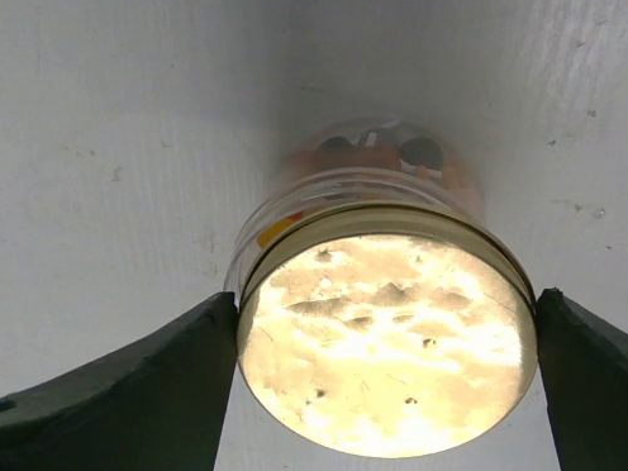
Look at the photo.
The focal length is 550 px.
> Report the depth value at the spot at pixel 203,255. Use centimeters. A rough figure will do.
24 centimeters.
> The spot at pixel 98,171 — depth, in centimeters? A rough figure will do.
23 centimeters.
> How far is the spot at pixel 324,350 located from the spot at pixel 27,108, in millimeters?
153 millimeters.
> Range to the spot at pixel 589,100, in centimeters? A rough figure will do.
18 centimeters.
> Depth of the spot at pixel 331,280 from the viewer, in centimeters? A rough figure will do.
14 centimeters.
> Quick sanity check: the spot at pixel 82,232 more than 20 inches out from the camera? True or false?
False.
